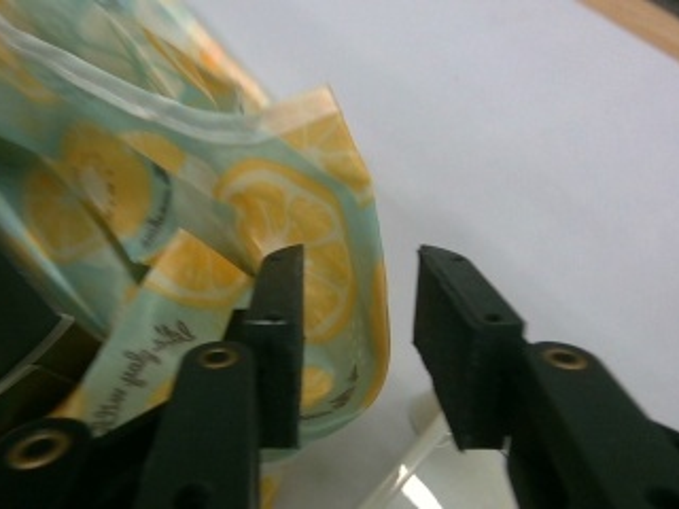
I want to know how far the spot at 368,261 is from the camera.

12.2 centimeters

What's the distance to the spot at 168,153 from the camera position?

14.5 centimeters

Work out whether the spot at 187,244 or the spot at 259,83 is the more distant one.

the spot at 259,83

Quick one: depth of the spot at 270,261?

10.0 centimeters

